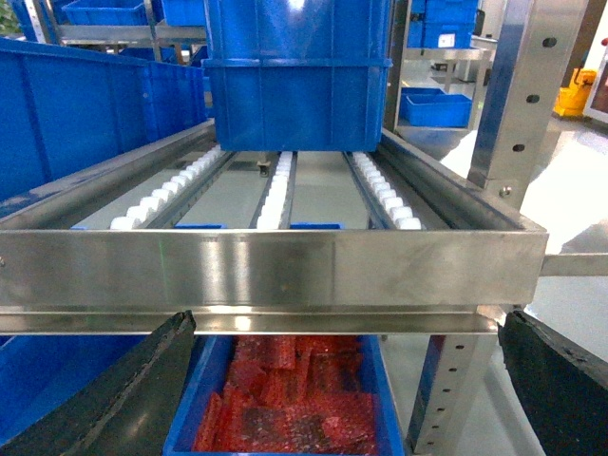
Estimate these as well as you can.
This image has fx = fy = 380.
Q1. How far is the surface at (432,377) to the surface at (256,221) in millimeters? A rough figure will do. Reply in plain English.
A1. Around 414mm, point to point.

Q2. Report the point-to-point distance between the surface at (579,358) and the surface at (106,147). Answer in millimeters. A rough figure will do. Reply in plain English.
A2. Straight line: 684mm.

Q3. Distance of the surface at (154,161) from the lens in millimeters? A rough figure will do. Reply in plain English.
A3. I'd say 637mm.

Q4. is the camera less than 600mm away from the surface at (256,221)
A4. Yes

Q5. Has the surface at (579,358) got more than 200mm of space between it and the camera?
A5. No

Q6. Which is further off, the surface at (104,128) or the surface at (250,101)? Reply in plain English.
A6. The surface at (250,101) is further.

